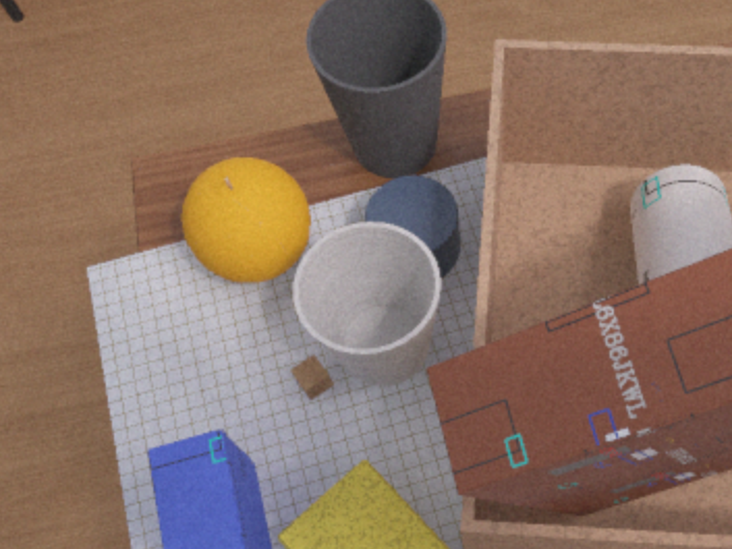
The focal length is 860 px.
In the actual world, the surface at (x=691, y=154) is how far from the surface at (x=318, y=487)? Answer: 34.4 cm
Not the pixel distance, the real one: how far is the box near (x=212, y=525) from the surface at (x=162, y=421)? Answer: 12.8 cm
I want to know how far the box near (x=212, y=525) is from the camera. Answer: 46.2 cm
